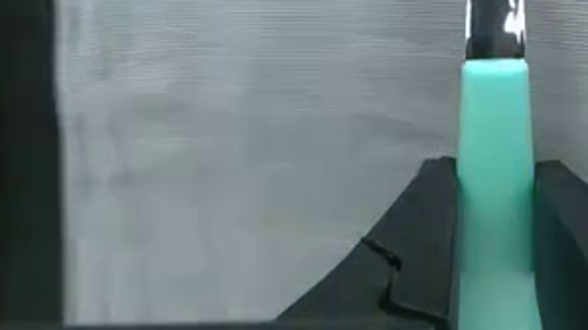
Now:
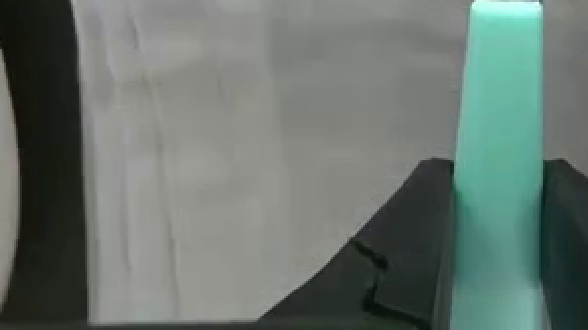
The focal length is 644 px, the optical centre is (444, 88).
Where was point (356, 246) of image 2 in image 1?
on the gripper
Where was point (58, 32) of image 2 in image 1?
[36, 118]
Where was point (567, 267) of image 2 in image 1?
on the gripper
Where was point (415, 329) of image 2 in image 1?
on the gripper
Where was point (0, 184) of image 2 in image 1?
out of view
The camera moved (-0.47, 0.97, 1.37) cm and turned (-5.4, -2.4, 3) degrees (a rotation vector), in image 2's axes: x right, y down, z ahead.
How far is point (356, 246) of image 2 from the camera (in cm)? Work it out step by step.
Match in image 1: it moves with the camera, so can't triangulate
Depth ≈ 7.5 cm
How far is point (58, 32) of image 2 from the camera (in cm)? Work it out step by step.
Match in image 1: (36, 118)
Lens distortion: small
Corrected for the turn = (36, 118) rotated by (5.4, 2.4, -3) degrees = (74, 77)
Disparity in y = 77 - 32 = 45 px
Pixels from centre = 77 - 88 = -11 px
Depth = (focal length × move down - pixels from centre × move ahead) / disparity = (644 × 0.97 - (-11) × 1.37) / 45 = (624.68 - (-15.07)) / 45 = 639.75 / 45 = 14.2 cm
